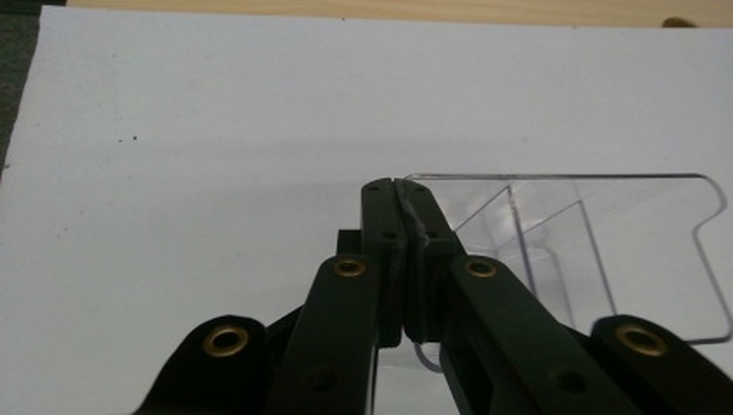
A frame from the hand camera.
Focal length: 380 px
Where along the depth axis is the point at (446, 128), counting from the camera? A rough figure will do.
0.26 meters
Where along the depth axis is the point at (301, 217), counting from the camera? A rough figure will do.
0.22 meters
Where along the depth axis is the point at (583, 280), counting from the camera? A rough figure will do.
0.23 meters
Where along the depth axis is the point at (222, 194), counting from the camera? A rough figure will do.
0.22 meters
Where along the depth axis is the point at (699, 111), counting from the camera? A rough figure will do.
0.30 meters
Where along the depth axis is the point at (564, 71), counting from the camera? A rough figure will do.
0.30 meters
